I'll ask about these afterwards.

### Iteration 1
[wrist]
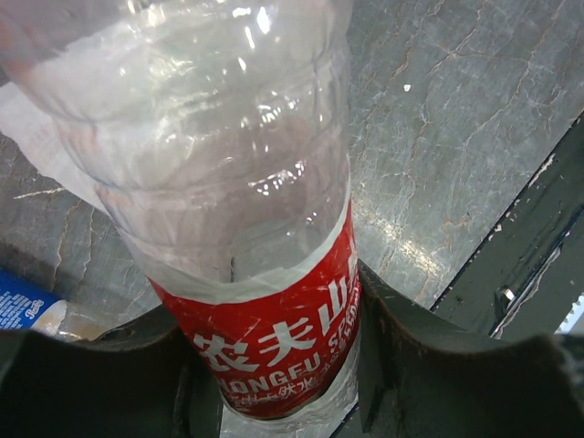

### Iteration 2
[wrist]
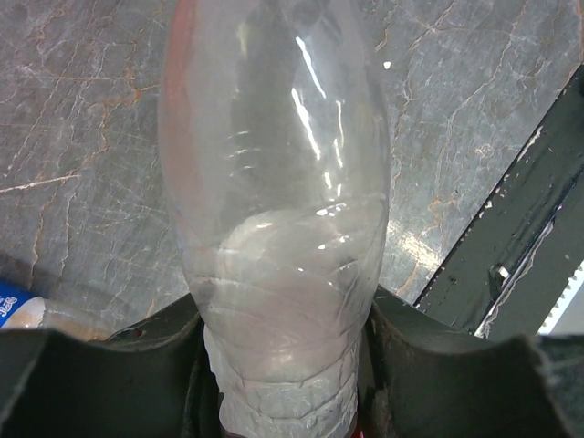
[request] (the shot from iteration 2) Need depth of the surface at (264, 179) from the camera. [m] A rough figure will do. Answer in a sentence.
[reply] From the lens, the surface at (264, 179) is about 0.07 meters away.
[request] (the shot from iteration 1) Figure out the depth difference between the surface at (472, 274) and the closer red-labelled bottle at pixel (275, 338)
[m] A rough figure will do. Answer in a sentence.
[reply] The front-to-back separation from the red-labelled bottle at pixel (275, 338) back to the surface at (472, 274) is 0.26 meters.
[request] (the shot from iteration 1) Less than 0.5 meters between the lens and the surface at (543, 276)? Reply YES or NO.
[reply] YES
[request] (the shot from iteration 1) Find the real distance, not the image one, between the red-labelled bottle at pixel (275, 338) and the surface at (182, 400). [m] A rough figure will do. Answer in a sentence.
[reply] The 3D distance between the red-labelled bottle at pixel (275, 338) and the surface at (182, 400) comes to 0.02 meters.
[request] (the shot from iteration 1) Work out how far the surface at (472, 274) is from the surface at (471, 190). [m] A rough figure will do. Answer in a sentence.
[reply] The estimated distance from the surface at (471, 190) to the surface at (472, 274) is 0.08 meters.
